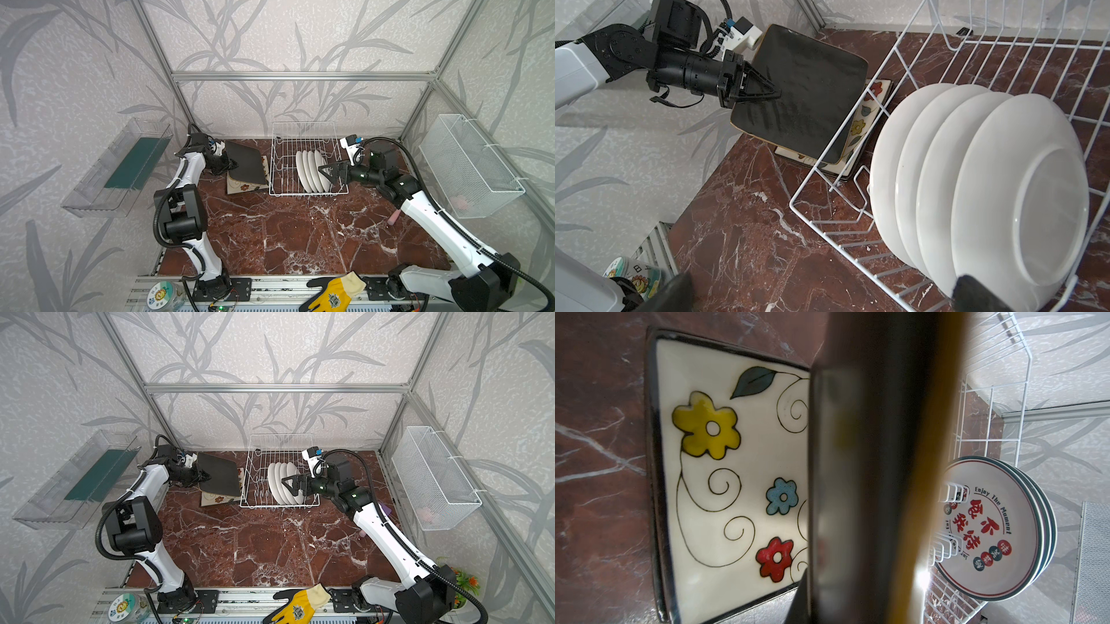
> Forward gap along the approach axis between gripper tips and the square plate @ (807, 90)? In centimetres, please. No need to be exact. Tell me briefly.
The square plate @ (807, 90): 40cm.
> Does the square plate @ (807, 90) lie on the left-hand or right-hand side of the gripper? Tell me briefly.
The answer is left.
